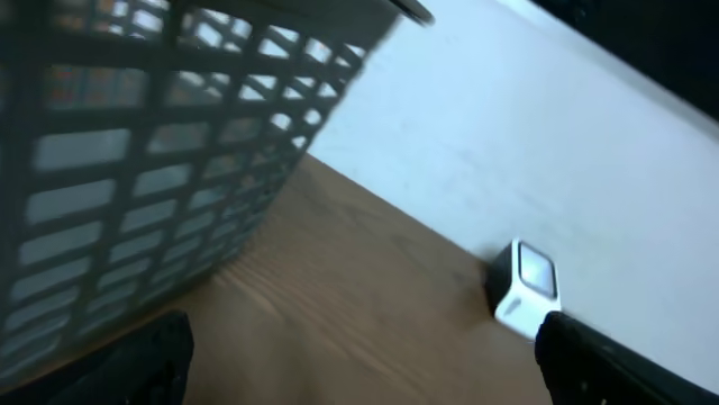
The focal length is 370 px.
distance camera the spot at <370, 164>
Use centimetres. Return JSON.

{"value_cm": 63.6}

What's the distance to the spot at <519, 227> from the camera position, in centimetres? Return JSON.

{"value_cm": 63.0}

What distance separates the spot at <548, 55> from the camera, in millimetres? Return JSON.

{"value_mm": 511}

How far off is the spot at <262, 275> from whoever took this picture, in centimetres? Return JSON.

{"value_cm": 37.0}

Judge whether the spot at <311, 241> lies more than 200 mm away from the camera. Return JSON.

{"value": true}

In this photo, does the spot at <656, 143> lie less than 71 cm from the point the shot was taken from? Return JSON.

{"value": true}

